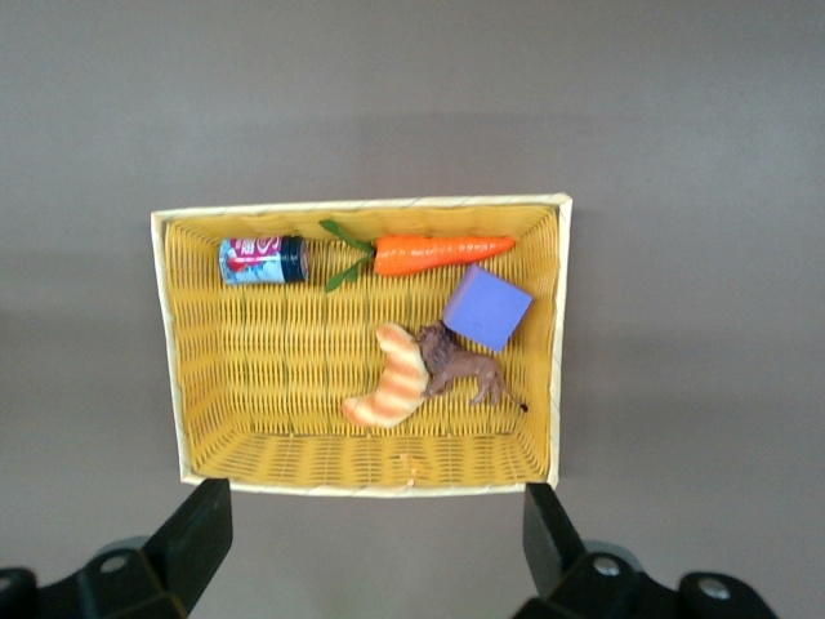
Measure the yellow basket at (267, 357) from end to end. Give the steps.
Actual size: about 38.2 cm
Opposite edges: (168, 355), (561, 342)
Size in pixels = sqrt((561 - 168)^2 + (355 - 342)^2) = 393 px
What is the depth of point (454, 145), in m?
0.50
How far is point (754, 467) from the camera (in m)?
0.55
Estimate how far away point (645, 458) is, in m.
0.55
